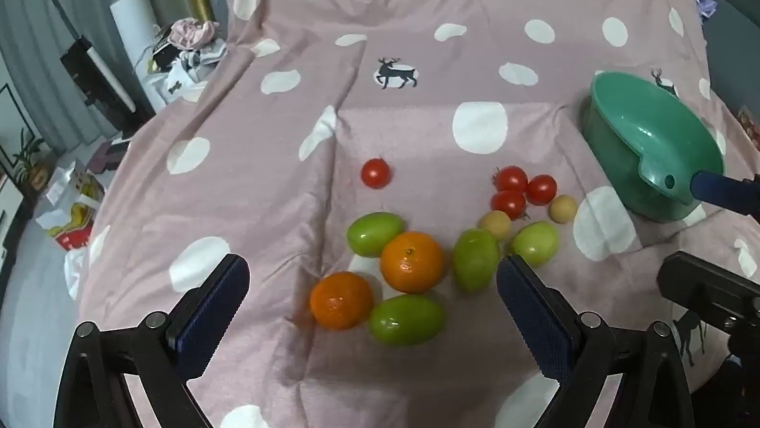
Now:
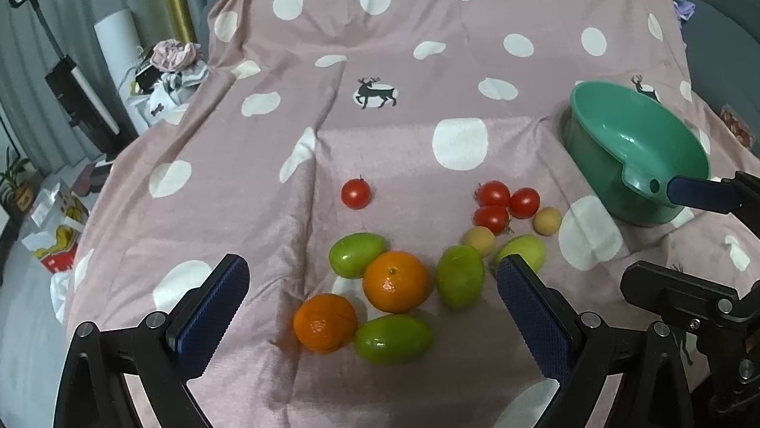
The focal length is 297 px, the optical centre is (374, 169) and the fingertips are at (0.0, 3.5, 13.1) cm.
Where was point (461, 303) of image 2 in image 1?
[476, 286]
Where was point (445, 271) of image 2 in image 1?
[460, 253]
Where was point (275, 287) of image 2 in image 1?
[292, 264]
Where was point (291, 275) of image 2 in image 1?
[308, 252]
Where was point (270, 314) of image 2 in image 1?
[287, 291]
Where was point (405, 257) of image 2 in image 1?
[422, 238]
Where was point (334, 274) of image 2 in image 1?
[351, 252]
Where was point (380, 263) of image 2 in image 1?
[398, 243]
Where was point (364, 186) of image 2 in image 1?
[384, 166]
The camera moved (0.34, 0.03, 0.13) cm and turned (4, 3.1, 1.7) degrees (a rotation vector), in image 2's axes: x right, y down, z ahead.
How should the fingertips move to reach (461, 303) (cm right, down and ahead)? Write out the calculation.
Match in image 1: (476, 286)
Lens distortion: too large to triangulate
Estimated depth ≈ 18.5 cm
Right of the camera ≈ 6.0 cm
Down from the camera ≈ 9.3 cm
From the fingertips = (right, down, depth) - fingertips = (6.0, 9.3, 18.5) - (0.0, 3.5, 13.1) = (6.0, 5.8, 5.4) cm
Would closing now pinch that exact spot? no
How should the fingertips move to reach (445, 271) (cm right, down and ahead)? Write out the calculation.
Match in image 1: (460, 253)
Lens distortion: small
With the camera's turn undone = (460, 253) rotated by (-4, -3.1, -1.7) degrees = (447, 272)
Disparity in x = 447 - 445 = 2 px, too small to triangulate
Estimated depth ≈ 19.6 cm
Right of the camera ≈ 4.9 cm
Down from the camera ≈ 7.1 cm
From the fingertips = (right, down, depth) - fingertips = (4.9, 7.1, 19.6) - (0.0, 3.5, 13.1) = (4.9, 3.6, 6.5) cm
Would closing now pinch that exact spot? no
